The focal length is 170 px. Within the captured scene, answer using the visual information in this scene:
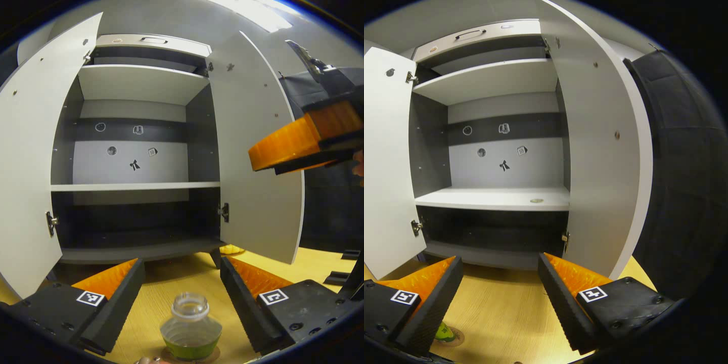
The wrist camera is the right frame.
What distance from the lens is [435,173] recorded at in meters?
0.484

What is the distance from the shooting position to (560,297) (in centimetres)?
8.0

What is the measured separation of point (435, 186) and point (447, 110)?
0.379 metres

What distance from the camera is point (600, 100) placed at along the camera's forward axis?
16.5 cm

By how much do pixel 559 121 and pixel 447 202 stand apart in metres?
0.494

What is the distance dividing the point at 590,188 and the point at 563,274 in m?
0.161

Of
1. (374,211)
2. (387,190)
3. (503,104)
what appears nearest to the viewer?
(374,211)

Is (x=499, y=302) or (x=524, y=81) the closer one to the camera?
(x=499, y=302)

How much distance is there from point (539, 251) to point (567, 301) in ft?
1.536

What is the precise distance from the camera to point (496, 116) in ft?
1.817

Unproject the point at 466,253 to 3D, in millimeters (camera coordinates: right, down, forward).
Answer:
(-249, 276, 445)

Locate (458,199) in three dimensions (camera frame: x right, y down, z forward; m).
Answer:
(-0.251, 0.057, 0.416)

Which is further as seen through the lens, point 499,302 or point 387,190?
point 499,302

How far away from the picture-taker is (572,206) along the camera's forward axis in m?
0.345

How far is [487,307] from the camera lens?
0.308 metres

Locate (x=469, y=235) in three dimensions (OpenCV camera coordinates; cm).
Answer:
(-29.2, 24.7, 55.4)

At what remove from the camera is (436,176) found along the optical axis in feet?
1.610

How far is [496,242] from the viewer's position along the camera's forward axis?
53.4 cm

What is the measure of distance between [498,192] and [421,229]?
30.5 cm

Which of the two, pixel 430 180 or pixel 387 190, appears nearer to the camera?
pixel 387 190

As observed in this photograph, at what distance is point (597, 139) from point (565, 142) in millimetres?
341

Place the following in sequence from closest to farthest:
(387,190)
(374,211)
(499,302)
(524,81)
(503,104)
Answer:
1. (374,211)
2. (387,190)
3. (499,302)
4. (524,81)
5. (503,104)

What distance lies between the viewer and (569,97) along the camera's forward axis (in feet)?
0.923
